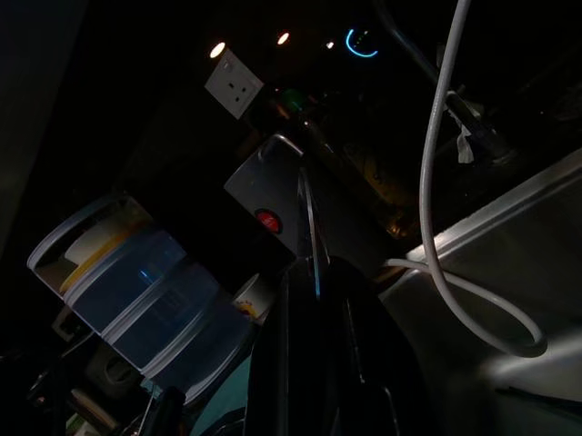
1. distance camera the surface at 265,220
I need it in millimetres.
about 516 millimetres
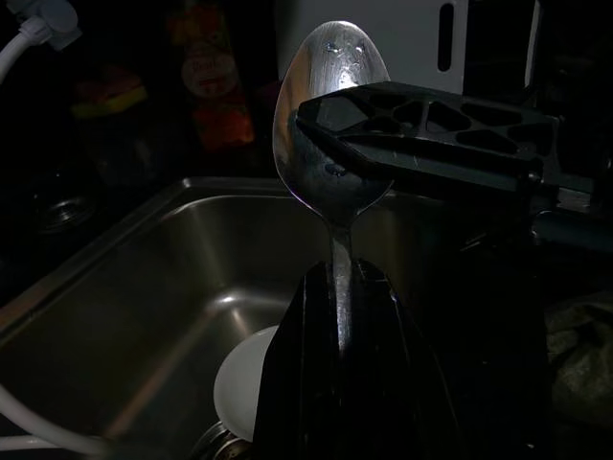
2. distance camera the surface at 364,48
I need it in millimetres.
about 126 millimetres
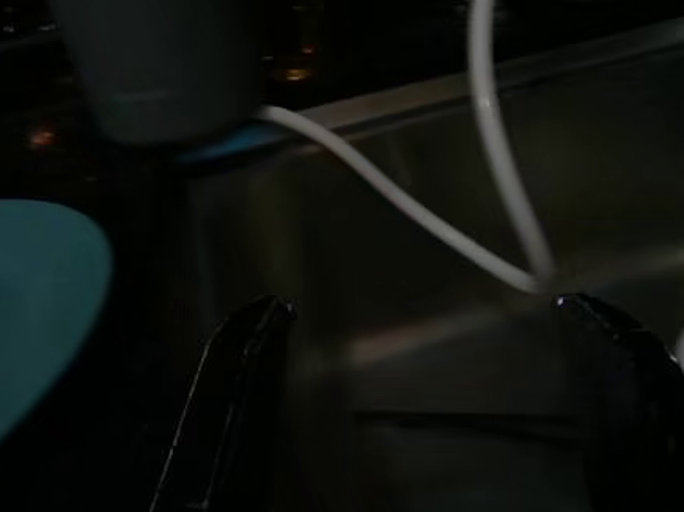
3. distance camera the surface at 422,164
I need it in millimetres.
about 446 millimetres
